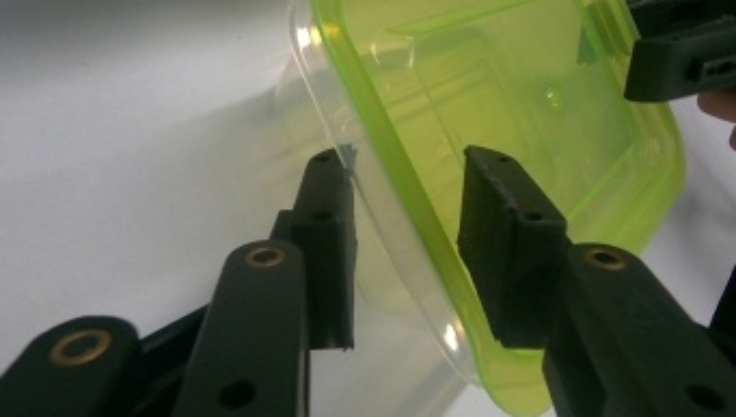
sensor-to-point at [26, 333] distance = 9.3cm.
the point at [629, 148] to the point at [380, 165] depth separation = 9.1cm.
depth at the point at [689, 31] = 16.0cm.
estimated depth of the point at [171, 81] = 12.2cm.
depth of the point at [18, 145] = 9.9cm.
the point at [355, 353] range from camera = 13.4cm.
